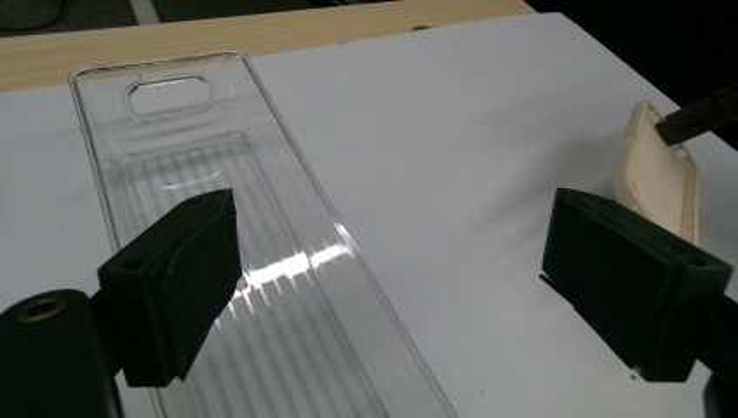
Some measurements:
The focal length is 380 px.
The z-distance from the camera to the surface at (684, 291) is 2.5 inches.
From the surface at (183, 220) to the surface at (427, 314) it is 7.9 inches.
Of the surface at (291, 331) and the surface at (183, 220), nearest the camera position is the surface at (183, 220).
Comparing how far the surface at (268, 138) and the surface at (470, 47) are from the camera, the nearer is the surface at (268, 138).
